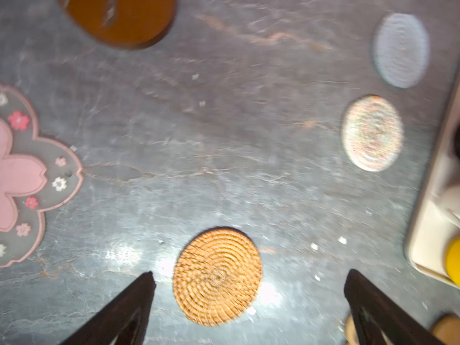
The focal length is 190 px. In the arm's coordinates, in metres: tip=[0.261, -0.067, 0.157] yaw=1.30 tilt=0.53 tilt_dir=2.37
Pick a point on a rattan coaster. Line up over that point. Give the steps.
Rattan coaster: pixel (217, 276)
Spot straight below the gripper: (215, 215)
Gap right in the image ≈ 0.003 m
Gap up in the image ≈ -0.069 m
Image right, in the arm's axes = (cos(yaw), sin(yaw)) = (cos(1.30), sin(1.30)) = (0.267, 0.964)
Image up, in the arm's axes = (-sin(yaw), cos(yaw)) = (-0.964, 0.267)
Move = gap right × image right + gap up × image up = 0.003 × (0.267, 0.964) + (-0.069) × (-0.964, 0.267) = (0.067, -0.016) m
Goal = tip + move = (0.261, -0.067) + (0.067, -0.016) = (0.328, -0.083) m
Length of the move = √(0.067² + (-0.016)²) = 0.069 m
Lined up to begin with (within 0.02 m)? 0.069 ≥ 0.02, so no
